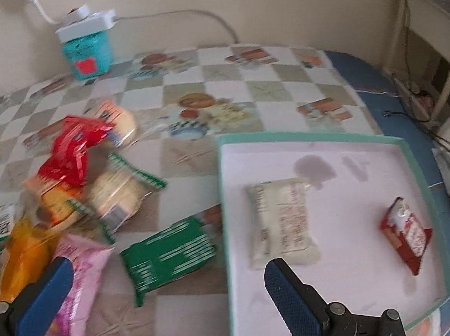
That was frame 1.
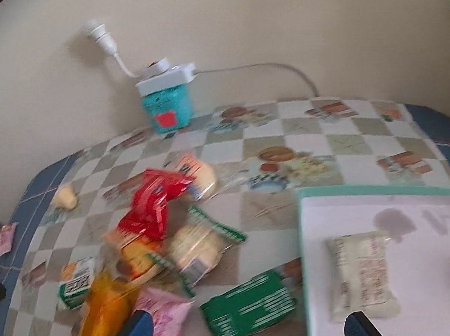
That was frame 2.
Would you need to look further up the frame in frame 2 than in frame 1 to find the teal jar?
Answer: No.
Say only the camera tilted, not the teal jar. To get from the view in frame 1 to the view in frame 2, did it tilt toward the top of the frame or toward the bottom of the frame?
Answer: Toward the top of the frame.
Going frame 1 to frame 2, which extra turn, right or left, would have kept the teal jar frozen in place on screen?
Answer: Right.
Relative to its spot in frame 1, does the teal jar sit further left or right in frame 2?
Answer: Right.
